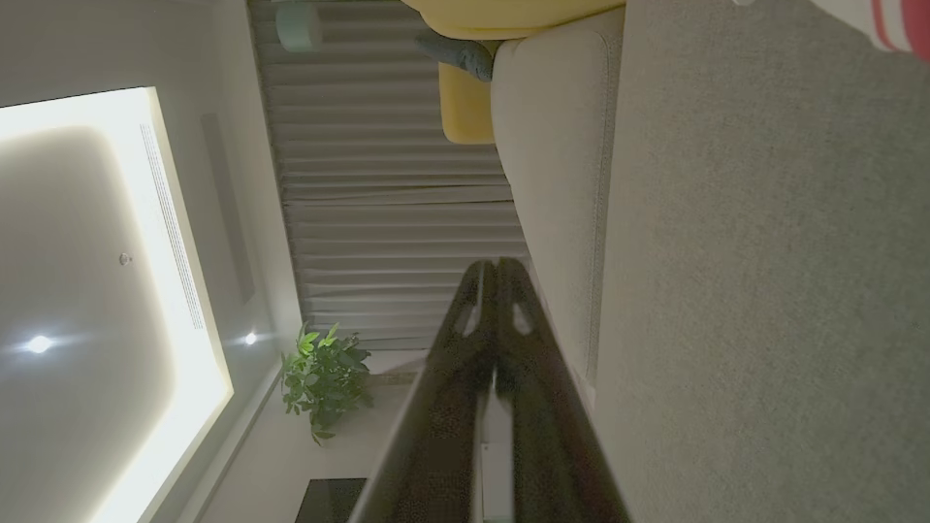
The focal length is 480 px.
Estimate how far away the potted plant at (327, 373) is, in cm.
347.2
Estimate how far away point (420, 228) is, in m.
4.03
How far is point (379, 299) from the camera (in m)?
4.23
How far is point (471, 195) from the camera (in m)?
3.95
